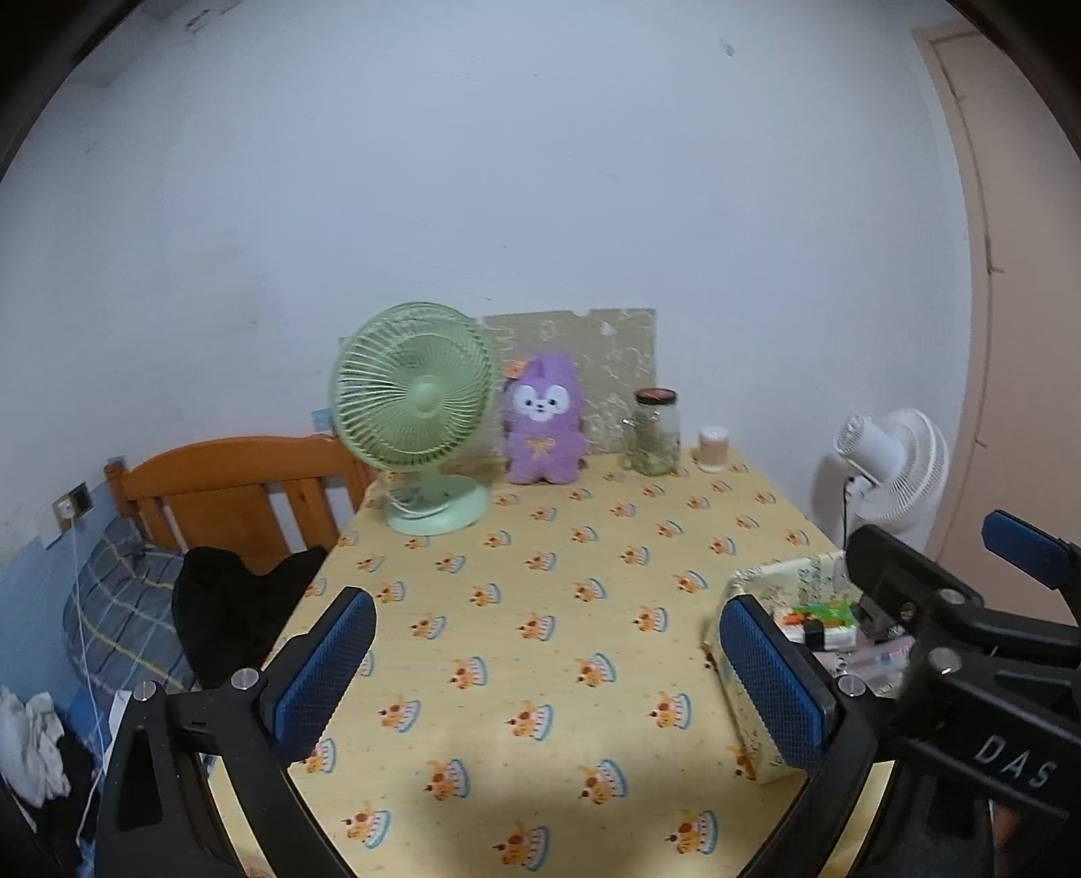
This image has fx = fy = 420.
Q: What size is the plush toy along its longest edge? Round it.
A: Maybe 9 in.
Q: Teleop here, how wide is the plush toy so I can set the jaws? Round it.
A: 5 in or so.
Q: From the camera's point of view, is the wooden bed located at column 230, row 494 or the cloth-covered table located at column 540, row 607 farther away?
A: That would be the wooden bed.
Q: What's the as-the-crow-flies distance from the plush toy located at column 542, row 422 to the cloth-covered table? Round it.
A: I'd say 13 in.
